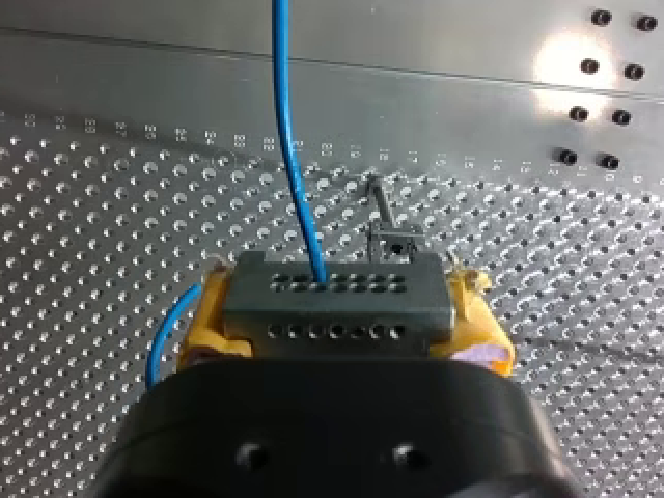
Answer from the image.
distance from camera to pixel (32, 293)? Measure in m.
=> Depth: 0.464 metres.
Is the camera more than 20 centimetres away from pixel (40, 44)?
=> Yep
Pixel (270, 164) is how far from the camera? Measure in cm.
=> 43.3 centimetres or so.
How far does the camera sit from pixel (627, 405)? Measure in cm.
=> The depth is 51.1 centimetres.
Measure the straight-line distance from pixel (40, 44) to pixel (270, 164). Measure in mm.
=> Estimated: 163 millimetres.
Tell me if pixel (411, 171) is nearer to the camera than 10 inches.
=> Nope
